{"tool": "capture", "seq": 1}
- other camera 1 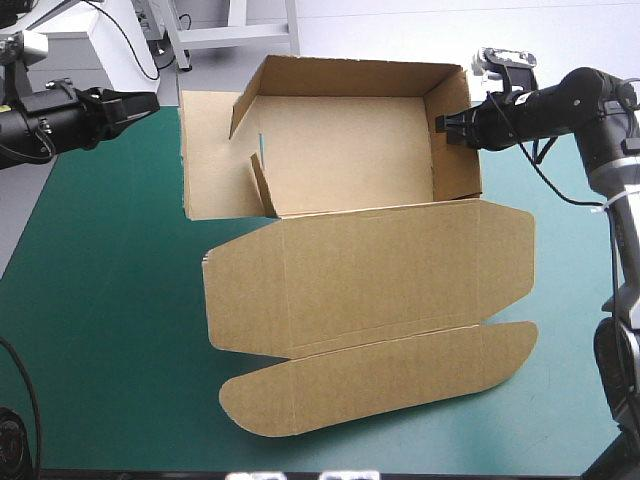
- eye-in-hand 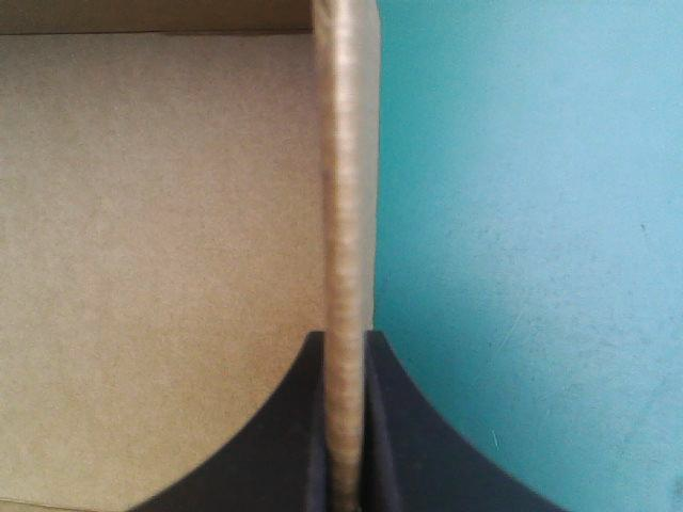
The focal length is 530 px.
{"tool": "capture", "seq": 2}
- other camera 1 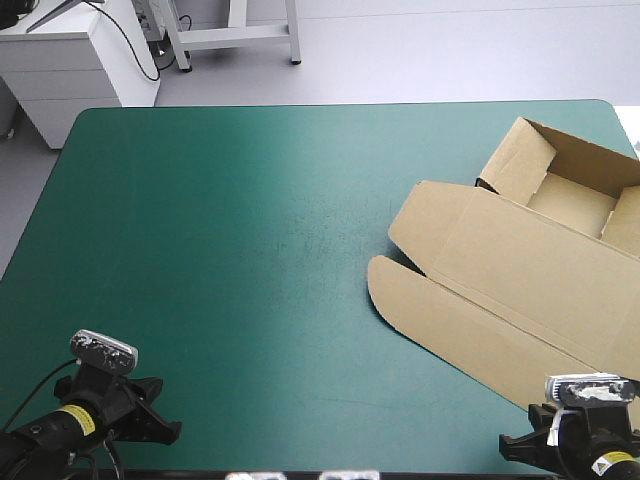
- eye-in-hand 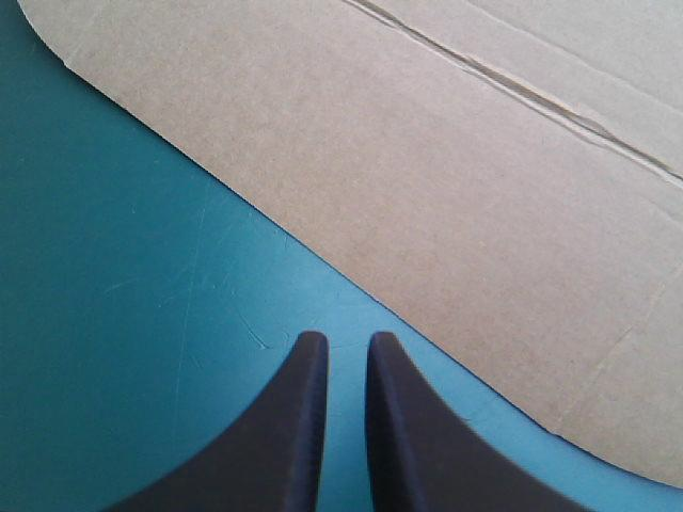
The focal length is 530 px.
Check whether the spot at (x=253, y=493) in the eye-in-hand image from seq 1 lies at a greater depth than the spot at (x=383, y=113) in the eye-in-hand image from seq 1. no
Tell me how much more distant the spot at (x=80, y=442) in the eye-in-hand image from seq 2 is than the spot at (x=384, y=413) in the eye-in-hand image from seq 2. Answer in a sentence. I'd say 12.0 cm.
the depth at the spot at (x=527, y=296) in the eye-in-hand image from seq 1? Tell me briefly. 33.4 cm, roughly.
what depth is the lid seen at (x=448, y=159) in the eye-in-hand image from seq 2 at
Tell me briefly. Roughly 22.7 cm.
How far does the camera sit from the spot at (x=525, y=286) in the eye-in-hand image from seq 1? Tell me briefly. Close to 33.6 cm.
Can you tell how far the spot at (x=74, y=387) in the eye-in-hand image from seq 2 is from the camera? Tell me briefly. 21.4 cm, roughly.
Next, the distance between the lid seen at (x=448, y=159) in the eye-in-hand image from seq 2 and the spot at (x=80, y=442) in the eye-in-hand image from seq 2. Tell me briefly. Estimated: 18.7 cm.
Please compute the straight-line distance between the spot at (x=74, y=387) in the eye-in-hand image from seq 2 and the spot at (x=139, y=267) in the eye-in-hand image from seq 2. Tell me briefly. Somewhere around 5.4 cm.
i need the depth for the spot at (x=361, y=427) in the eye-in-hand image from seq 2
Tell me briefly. Somewhere near 20.0 cm.
